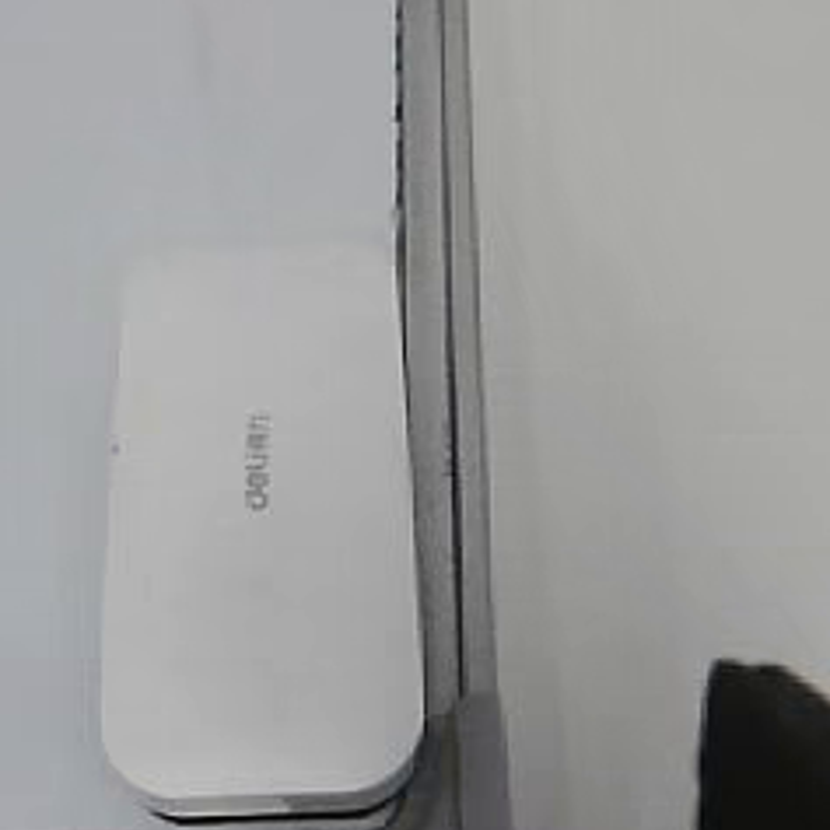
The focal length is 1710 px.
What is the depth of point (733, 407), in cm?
39.3
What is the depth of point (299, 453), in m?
0.367
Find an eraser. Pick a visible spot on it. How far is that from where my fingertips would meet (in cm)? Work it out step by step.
Where the fingertips would meet: pixel (264, 787), depth ≈ 12.1 cm
Eraser: pixel (264, 530), depth ≈ 35.3 cm
Ahead = object depth − fingertip depth = 35.3 − 12.1 = 23.2 cm
Right of the fingertips ≈ -0.2 cm
Down from the fingertips ≈ -0.4 cm
Straight-line distance = √(ahead² + right² + down²) = √(23.2² + (-0.2)² + (-0.4)²) = 23.2 cm
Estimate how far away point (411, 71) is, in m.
0.451
